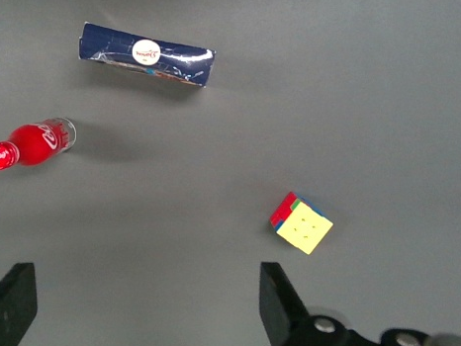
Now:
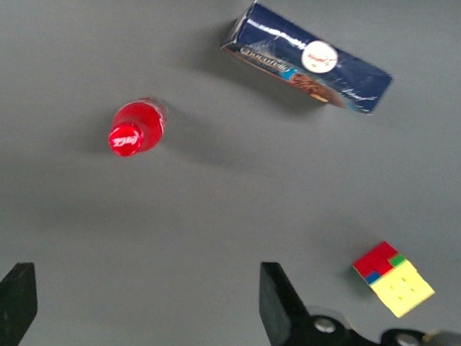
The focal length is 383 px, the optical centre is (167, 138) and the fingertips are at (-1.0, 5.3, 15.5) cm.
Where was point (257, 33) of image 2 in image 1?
[92, 46]
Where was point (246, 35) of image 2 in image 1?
[85, 50]
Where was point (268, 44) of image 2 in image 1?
[103, 54]
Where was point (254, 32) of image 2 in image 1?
[90, 46]
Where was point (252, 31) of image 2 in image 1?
[88, 46]
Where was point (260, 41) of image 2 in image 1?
[96, 52]
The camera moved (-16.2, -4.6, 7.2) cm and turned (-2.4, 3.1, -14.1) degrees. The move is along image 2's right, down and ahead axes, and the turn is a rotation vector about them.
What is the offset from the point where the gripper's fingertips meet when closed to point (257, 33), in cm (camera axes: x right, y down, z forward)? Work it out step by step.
Same point in image 1: (92, 46)
Lens distortion: small
Without the rotation = (92, 46) rotated by (2.4, -3.1, 14.1) degrees = (97, 9)
Disparity in x = 97 - 257 = -160 px
Pixels from centre = 97 - 167 = -70 px
Depth = (focal length × move right - pixels from centre × move ahead) / disparity = (383 × (-16.2) - (-70) × 7.2) / (-160) = (-6204.6 - (-504)) / (-160) = -5700.6 / (-160) = 35.6 cm
Right of the camera = (x - centre x) × depth / focal length = (257 - 167) × 35.6 / 383 = 8.4 cm
Down from the camera = (y - centre y) × depth / focal length = (33 - 138) × 35.6 / 383 = -9.8 cm
Offset = (right, down, depth) - fingertips = (8.4, -9.8, 35.6) - (-1.0, 5.3, 15.5) = (9.4, -15.1, 20.1) cm
Would closing now pinch that exact spot? no
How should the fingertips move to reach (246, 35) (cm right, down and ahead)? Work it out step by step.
Same point in image 1: (85, 50)
Lens distortion: small
Without the rotation = (85, 50) rotated by (2.4, -3.1, 14.1) degrees = (89, 12)
Disparity in x = 89 - 246 = -157 px
Pixels from centre = 89 - 167 = -78 px
Depth = (focal length × move right - pixels from centre × move ahead) / disparity = (383 × (-16.2) - (-78) × 7.2) / (-157) = (-6204.6 - (-561.6)) / (-157) = -5643 / (-157) = 35.9 cm
Right of the camera = (x - centre x) × depth / focal length = (246 - 167) × 35.9 / 383 = 7.4 cm
Down from the camera = (y - centre y) × depth / focal length = (35 - 138) × 35.9 / 383 = -9.7 cm
Offset = (right, down, depth) - fingertips = (7.4, -9.7, 35.9) - (-1.0, 5.3, 15.5) = (8.4, -15.0, 20.4) cm
Would closing now pinch that exact spot? no
